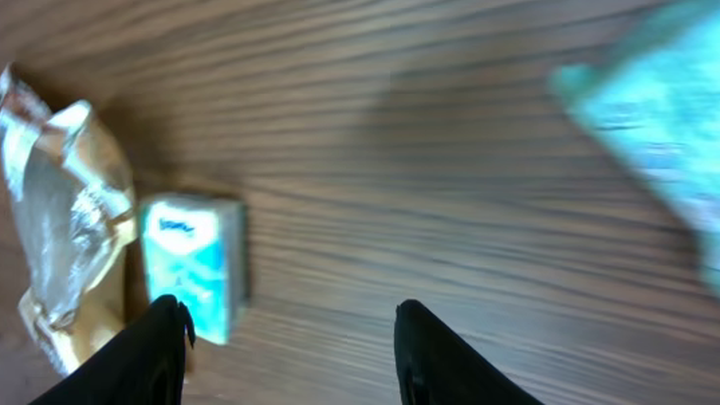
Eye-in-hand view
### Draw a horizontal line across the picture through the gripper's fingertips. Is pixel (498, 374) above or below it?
Pixel (498, 374) appears below the gripper's fingertips in the picture.

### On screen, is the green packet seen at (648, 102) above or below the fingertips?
The green packet seen at (648, 102) appears above the fingertips in the camera image.

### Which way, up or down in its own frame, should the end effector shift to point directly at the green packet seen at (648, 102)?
In the end effector's frame, the vertical direction toward the green packet seen at (648, 102) is up.

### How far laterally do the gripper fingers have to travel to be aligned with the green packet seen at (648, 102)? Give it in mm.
109 millimetres right to line up with the green packet seen at (648, 102).

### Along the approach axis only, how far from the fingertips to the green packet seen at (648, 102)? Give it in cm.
The green packet seen at (648, 102): 6.0 centimetres.

